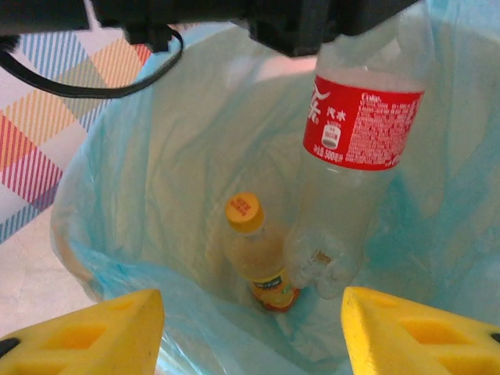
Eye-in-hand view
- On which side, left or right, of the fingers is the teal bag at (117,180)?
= left
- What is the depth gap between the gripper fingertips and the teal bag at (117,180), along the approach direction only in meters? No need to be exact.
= 0.09
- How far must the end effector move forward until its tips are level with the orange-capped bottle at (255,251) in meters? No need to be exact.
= 0.15
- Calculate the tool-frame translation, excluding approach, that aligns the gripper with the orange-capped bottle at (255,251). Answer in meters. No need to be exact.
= 0.01 right / 0.10 down
